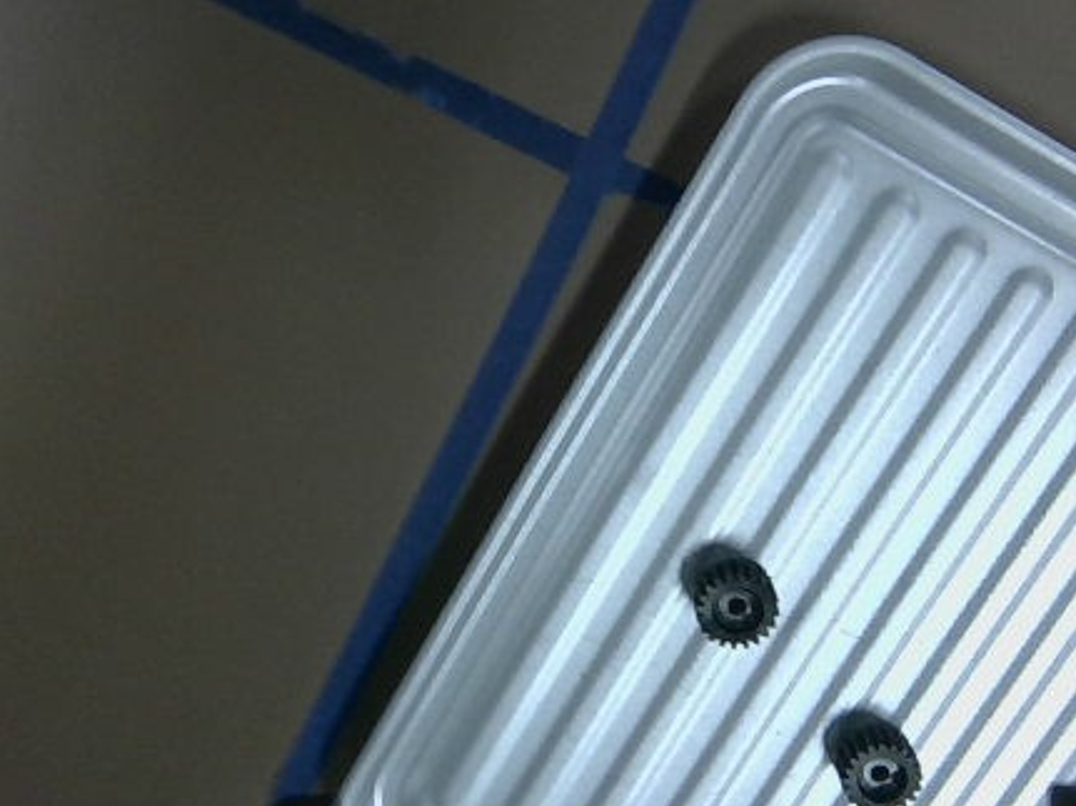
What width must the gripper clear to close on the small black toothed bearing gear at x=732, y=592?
Approximately 2.1 centimetres.

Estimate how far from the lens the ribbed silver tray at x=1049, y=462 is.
30.3 centimetres from the camera.

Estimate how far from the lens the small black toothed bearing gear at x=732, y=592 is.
30.0 centimetres from the camera.

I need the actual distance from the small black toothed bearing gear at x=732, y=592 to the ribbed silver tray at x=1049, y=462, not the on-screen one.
8.9 centimetres

